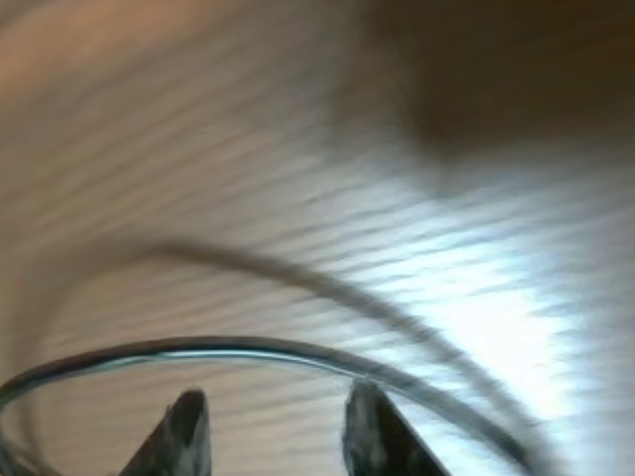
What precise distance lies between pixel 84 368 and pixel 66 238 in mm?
41

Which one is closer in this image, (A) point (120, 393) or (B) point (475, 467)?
(B) point (475, 467)

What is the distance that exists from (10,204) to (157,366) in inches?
2.22

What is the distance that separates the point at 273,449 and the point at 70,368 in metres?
0.06

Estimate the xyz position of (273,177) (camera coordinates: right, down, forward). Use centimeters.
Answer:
(-0.9, -1.3, 13.0)

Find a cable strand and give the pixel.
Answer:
(231, 349)

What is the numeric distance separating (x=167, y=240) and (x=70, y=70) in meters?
0.04

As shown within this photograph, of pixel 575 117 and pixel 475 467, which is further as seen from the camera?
pixel 475 467

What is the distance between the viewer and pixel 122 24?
4.90 inches

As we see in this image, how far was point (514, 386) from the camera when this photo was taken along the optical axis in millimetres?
135

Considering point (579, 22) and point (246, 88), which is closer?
point (579, 22)

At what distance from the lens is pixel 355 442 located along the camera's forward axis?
87 millimetres

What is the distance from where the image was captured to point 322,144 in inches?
4.87

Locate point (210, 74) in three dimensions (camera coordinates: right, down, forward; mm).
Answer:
(-22, -33, 124)

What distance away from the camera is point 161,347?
0.16 metres

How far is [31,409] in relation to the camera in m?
0.19

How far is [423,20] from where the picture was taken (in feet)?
0.36

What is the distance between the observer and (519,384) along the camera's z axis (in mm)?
134
